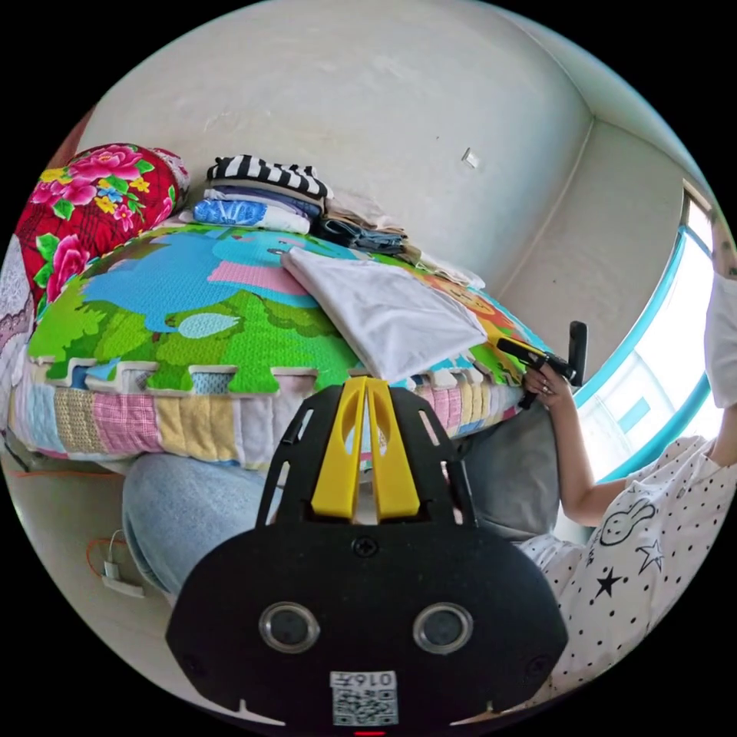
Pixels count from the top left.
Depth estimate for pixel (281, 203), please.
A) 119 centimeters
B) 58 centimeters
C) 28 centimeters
B
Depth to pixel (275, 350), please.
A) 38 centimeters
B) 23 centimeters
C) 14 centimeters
B
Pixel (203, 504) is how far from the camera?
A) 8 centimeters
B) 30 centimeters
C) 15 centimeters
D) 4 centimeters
C
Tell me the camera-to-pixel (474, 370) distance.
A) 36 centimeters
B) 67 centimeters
A
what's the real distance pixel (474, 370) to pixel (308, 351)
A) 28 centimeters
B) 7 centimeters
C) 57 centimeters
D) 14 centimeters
A
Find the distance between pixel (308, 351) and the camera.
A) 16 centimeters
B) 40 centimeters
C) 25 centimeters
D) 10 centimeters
C
